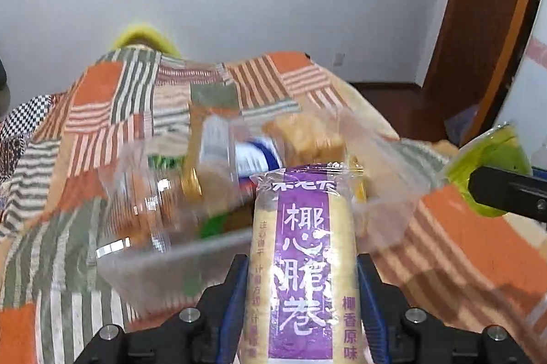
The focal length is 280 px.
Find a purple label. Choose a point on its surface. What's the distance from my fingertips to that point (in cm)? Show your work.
Where the fingertips would meet: pixel (304, 263), depth ≈ 13.1 cm
Purple label: pixel (299, 333), depth ≈ 8.6 cm
Forward = object depth − fingertip depth = 8.6 − 13.1 = -4.5 cm
Right of the fingertips ≈ -0.2 cm
Down from the fingertips ≈ 1.3 cm
Total distance = √(forward² + right² + down²) = √((-4.5)² + (-0.2)² + 1.3²) = 4.7 cm
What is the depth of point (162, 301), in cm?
18.4
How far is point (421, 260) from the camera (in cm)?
24.4
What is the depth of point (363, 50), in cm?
178.5
